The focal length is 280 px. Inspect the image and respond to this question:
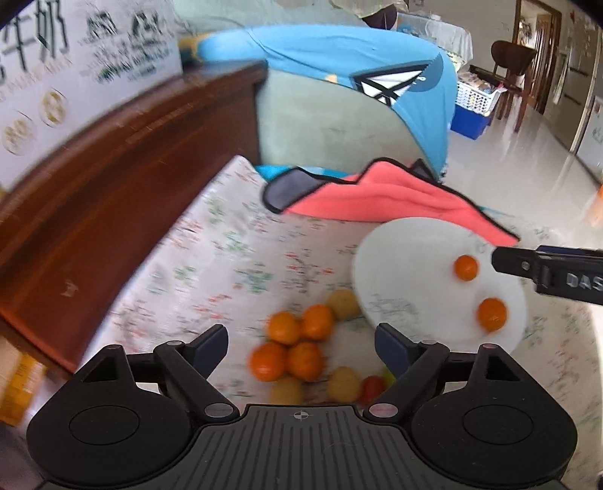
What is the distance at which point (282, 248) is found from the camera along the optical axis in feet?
1.047

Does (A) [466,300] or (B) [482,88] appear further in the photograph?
(B) [482,88]

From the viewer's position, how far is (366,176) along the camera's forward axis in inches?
15.10

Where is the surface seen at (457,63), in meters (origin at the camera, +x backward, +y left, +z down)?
(-1.149, -0.901, -1.145)

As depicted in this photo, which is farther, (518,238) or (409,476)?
(518,238)

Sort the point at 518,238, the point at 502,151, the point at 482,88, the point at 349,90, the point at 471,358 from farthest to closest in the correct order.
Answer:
the point at 502,151
the point at 482,88
the point at 349,90
the point at 518,238
the point at 471,358

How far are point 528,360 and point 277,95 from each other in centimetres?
50.0

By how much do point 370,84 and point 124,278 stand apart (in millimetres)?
396

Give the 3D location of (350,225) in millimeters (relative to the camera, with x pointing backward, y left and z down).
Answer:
(-349, -60, -44)

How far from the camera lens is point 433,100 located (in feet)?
1.051

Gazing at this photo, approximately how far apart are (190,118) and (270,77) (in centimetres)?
18.3

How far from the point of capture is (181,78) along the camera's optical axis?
281 mm

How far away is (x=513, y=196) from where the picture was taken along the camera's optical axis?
3.329 ft

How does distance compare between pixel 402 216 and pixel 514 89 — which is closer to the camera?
pixel 402 216

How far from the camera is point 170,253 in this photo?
0.277 meters

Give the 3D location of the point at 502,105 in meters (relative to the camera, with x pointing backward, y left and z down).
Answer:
(-1.849, -1.880, -1.464)

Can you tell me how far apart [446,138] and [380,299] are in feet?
0.933

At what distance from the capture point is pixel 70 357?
0.616 ft

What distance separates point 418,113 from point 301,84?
182 mm

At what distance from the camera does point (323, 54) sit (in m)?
0.325

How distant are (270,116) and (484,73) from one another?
222.8 centimetres

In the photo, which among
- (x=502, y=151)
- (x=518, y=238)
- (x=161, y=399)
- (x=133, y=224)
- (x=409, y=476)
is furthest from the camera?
(x=502, y=151)

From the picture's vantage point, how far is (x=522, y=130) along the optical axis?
1.810 m
